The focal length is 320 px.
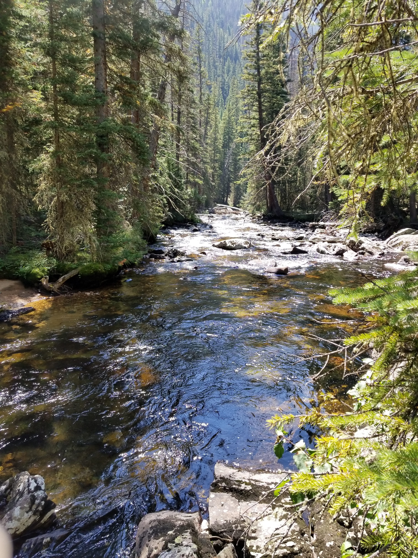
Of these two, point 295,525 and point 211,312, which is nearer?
point 295,525

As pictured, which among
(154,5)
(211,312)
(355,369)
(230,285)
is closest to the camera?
(355,369)

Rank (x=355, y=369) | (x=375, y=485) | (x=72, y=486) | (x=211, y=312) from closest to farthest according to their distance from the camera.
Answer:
1. (x=375, y=485)
2. (x=72, y=486)
3. (x=355, y=369)
4. (x=211, y=312)

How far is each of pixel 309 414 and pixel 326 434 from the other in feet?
3.05

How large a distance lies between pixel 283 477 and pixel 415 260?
94.6 inches

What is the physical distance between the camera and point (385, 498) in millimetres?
1152

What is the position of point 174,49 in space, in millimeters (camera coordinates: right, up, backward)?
(-1545, 10358, -14484)

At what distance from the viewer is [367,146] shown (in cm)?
236

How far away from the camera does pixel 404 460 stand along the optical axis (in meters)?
1.19

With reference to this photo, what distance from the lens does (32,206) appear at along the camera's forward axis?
15688mm

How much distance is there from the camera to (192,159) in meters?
14.9

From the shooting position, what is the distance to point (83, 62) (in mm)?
10055

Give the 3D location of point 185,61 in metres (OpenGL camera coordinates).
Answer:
(-1.10, 10.21, -15.05)

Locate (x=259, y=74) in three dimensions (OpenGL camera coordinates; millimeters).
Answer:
(4641, 18737, -29469)

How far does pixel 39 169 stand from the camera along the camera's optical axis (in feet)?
33.1

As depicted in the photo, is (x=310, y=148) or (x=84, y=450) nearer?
(x=310, y=148)

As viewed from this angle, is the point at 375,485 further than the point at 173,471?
No

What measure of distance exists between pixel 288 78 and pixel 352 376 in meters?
5.04

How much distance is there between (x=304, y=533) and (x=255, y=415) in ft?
7.59

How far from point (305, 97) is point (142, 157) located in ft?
34.9

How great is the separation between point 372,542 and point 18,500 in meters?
3.15

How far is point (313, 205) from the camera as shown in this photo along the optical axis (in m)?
32.2

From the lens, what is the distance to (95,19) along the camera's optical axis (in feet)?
35.4
